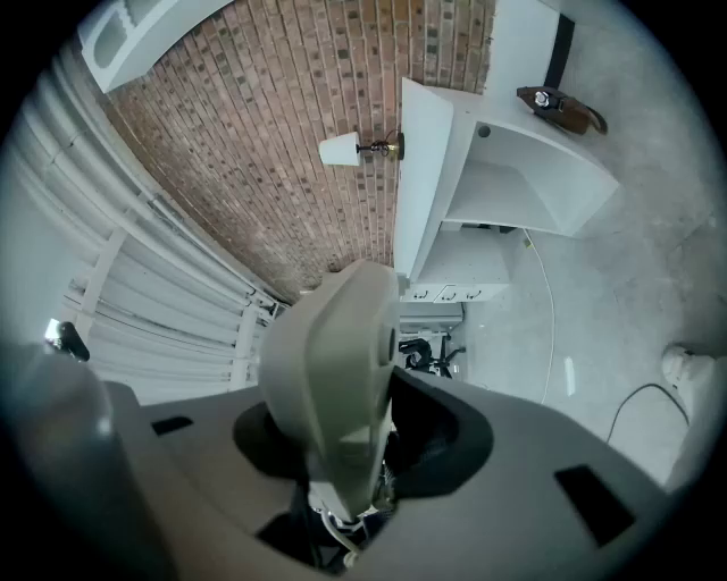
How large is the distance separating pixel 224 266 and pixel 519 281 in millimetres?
2490

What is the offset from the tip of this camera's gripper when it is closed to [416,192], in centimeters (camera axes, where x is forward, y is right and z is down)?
(44.5, 19.3, -40.1)

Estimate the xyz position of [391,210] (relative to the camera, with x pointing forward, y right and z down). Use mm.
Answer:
(1132, 191, -556)

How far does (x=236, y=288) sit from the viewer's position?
1786 millimetres

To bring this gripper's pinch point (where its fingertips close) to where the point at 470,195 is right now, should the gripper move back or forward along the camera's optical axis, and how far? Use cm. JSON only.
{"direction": "forward", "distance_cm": 41.9}

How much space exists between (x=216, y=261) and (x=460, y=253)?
2.134 m

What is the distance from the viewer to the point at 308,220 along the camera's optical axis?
1.238 metres

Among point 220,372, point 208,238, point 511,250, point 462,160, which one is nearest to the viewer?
point 462,160

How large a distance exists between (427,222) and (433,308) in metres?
1.225

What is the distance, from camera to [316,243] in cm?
148.9

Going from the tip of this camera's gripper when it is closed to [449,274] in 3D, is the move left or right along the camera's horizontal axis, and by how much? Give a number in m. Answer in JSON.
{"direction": "right", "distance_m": 0.520}

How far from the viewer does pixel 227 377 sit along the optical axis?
6.042 ft

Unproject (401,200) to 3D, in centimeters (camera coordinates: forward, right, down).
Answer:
(86.8, 20.6, -49.1)

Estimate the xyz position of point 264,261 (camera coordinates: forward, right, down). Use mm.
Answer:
(1776, -1128, -321)

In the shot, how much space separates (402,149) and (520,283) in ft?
3.206

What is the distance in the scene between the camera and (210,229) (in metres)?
1.255

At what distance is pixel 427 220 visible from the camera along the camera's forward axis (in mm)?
461

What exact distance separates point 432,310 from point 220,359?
2619 mm

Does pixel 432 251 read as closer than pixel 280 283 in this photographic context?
Yes

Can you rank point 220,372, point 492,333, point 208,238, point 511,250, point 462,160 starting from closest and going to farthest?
point 462,160, point 511,250, point 492,333, point 208,238, point 220,372

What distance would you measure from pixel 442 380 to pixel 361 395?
5.1 cm

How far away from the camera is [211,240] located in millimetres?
1383

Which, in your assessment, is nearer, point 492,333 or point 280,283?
point 492,333

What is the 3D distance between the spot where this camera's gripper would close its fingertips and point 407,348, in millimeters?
1716

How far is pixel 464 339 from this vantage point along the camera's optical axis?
5.030 ft

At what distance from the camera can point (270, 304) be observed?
2.349 m

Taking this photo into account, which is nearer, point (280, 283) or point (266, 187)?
point (266, 187)
